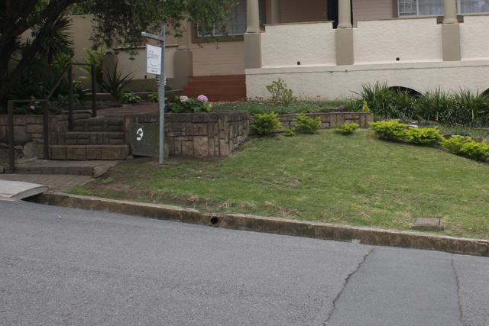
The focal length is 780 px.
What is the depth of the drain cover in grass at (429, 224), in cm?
921.9
